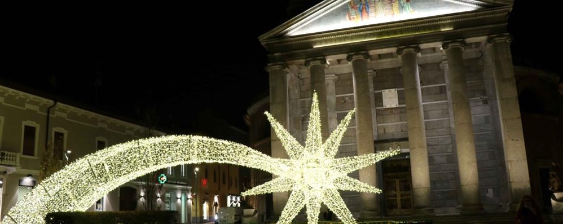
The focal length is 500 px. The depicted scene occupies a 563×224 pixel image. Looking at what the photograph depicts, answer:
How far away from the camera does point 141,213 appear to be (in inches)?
723

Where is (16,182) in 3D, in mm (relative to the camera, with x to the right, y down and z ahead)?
(-15398, 4091, 29047)

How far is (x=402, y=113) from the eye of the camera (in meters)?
32.4

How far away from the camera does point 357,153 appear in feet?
95.6

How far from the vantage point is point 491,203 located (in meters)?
29.2

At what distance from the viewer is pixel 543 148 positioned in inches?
1458

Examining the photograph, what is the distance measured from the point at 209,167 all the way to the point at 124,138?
16721 mm

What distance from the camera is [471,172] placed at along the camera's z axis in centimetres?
2644

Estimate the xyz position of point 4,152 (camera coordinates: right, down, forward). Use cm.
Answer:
(-1540, 223, 2786)

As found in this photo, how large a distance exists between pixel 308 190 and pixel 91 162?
7843 millimetres

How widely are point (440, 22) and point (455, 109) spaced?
4969mm

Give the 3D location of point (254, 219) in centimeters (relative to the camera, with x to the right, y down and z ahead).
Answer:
(-172, 688, 3216)

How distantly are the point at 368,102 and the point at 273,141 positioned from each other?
600cm

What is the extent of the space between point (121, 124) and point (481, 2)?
2781 cm

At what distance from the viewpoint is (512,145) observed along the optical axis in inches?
1038

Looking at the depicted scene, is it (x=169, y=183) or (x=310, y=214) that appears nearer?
(x=310, y=214)

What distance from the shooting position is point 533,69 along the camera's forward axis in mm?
39406

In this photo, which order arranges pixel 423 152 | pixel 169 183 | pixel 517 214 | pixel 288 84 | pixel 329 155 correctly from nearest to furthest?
pixel 517 214
pixel 329 155
pixel 423 152
pixel 288 84
pixel 169 183

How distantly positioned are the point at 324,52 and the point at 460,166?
33.0ft

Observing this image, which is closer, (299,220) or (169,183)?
(299,220)

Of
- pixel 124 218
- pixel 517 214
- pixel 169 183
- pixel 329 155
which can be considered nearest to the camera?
pixel 517 214

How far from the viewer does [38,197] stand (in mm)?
17672
